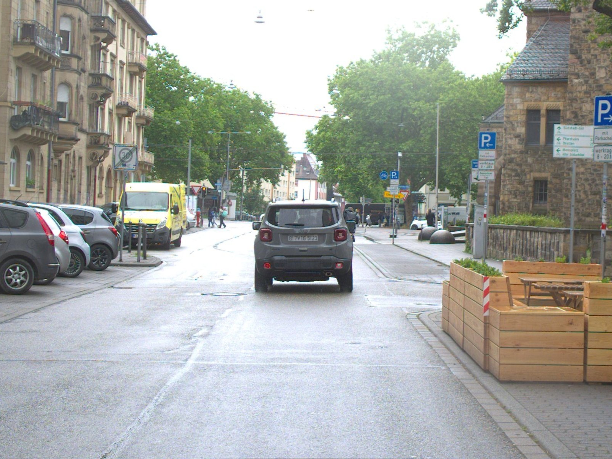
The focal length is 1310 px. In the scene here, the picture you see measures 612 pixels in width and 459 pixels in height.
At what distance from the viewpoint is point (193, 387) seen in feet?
38.0

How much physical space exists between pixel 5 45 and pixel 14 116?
3.27 meters

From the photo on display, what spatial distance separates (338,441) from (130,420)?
1.75 metres

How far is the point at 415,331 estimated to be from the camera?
16812mm

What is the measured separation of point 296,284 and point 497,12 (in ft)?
42.5

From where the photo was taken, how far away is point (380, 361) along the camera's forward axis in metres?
13.4

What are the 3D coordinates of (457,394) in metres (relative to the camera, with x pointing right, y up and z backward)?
(1.27, -1.38, -11.02)

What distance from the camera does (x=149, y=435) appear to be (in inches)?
357

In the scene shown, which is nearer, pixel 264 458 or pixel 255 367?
pixel 264 458

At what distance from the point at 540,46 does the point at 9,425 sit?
48.7 metres

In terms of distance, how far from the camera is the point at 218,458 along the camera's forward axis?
8158mm

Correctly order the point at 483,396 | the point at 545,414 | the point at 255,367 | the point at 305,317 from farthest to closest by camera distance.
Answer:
the point at 305,317 > the point at 255,367 > the point at 483,396 > the point at 545,414

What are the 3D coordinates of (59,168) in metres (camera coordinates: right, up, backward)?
(-13.08, 3.20, -69.66)

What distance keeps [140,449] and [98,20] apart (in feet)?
239

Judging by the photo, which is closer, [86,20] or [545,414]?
[545,414]

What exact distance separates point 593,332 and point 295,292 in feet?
41.6

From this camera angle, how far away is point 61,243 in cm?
2202

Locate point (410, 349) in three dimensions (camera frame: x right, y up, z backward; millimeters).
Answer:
(1183, -1343, -14805)

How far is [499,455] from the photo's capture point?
831cm

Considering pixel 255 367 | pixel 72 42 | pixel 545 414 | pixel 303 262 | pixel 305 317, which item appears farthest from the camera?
pixel 72 42

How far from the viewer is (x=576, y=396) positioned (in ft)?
36.8

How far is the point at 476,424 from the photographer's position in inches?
377

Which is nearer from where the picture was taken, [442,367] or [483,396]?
[483,396]
